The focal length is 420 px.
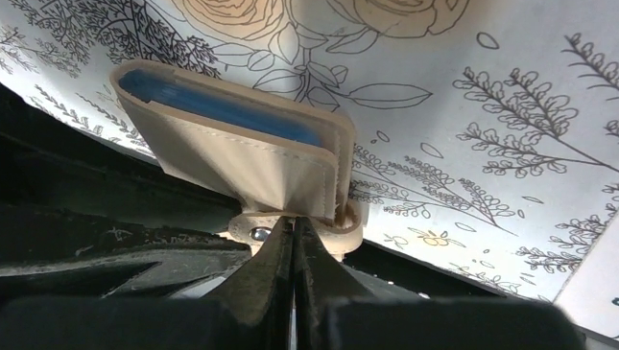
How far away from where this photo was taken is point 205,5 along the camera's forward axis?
10.0cm

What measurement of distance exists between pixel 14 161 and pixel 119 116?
71 mm

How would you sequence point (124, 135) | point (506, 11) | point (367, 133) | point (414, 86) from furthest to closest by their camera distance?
1. point (124, 135)
2. point (367, 133)
3. point (414, 86)
4. point (506, 11)

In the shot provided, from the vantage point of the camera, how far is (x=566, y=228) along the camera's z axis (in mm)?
114

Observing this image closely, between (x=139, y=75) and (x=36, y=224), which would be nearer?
(x=36, y=224)

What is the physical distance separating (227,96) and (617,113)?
0.094 m

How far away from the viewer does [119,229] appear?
11.3cm

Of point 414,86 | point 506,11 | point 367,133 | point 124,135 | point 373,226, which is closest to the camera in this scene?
point 506,11

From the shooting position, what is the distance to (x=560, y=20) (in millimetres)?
70

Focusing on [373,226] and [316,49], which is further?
[373,226]

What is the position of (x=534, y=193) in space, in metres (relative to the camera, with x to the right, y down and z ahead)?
(0.057, 0.005, 0.107)

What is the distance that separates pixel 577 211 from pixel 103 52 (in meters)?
0.150

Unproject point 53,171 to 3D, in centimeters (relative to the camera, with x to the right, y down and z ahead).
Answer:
(-7.1, -0.1, 11.1)

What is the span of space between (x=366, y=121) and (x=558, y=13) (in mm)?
51

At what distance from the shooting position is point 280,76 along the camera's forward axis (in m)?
0.110

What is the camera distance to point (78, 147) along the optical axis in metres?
0.119

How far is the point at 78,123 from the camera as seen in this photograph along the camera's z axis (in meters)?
0.199

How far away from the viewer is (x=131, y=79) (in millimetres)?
127

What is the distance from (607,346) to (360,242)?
0.118 meters

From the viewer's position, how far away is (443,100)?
9.4 cm

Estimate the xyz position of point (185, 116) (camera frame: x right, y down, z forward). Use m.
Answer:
(-0.037, -0.018, 0.124)

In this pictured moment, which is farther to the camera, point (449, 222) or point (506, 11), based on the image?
point (449, 222)

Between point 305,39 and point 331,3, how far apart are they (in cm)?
1.3
